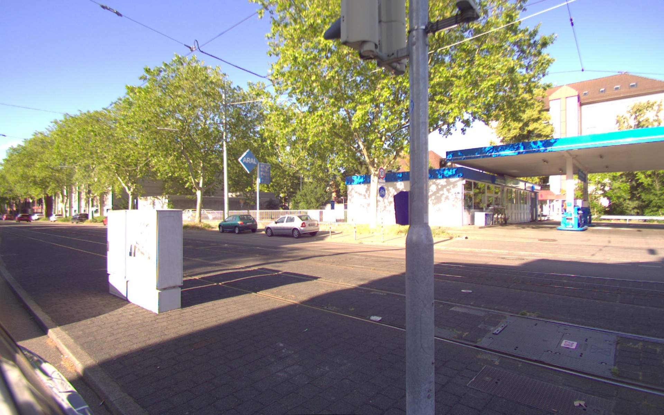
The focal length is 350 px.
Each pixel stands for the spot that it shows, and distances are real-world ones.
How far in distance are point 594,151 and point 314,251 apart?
60.3 feet

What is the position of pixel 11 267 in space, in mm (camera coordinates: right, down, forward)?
(-8478, 1610, 9292)

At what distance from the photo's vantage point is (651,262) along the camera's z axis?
9.91 metres

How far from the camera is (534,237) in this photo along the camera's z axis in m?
17.1

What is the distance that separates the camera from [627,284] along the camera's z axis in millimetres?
6279

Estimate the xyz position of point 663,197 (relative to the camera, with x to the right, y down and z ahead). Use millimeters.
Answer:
(34892, -917, 35742)

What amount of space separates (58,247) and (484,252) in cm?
1762

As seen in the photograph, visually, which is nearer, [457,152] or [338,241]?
[338,241]

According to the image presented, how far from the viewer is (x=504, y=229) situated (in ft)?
73.8

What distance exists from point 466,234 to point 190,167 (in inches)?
928

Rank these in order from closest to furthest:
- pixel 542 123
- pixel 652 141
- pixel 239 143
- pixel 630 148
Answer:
pixel 652 141 < pixel 630 148 < pixel 239 143 < pixel 542 123

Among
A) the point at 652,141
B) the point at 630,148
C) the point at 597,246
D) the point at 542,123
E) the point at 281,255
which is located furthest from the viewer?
the point at 542,123

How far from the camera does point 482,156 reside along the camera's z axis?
854 inches

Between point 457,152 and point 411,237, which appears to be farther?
point 457,152

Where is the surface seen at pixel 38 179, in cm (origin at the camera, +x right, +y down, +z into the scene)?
(-4653, -417, 5577)

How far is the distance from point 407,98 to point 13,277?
9843 mm

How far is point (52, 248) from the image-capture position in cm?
1411

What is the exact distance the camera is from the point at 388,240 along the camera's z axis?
716 inches

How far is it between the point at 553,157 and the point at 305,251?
18898 mm

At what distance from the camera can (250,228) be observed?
25895mm

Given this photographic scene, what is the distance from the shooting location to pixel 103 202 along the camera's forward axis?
6474cm

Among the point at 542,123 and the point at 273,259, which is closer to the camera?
the point at 273,259

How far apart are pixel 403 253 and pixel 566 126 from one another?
50.5 meters
